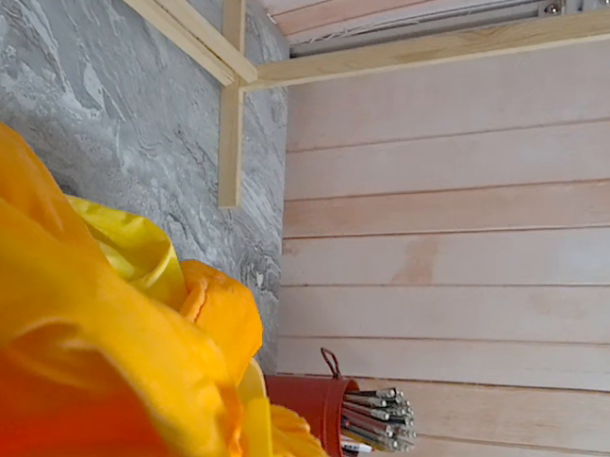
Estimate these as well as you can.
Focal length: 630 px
- Estimate how far from the lens the surface at x=78, y=106 is. Measure in cm. Digits only.
= 46.3
- Estimate how far from the lens the surface at x=29, y=81 is. Measure in cm. Digits only.
= 41.7
- Estimate how far from the lens the surface at x=566, y=302 is. Measure in cm. Digits only.
= 81.7
- Estimate how far from the lens the surface at x=560, y=85 is. Measure in cm. Digits only.
= 86.1
- Estimate how far from the lens the surface at x=390, y=374 is. Measure in cm. Digits only.
= 86.2
- Estimate how far from the lens the surface at x=216, y=93 is. Measure in cm. Digits only.
= 67.3
- How far is the surface at x=390, y=374 located from the surface at x=29, y=81? Measure in cm. Digits only.
= 60.4
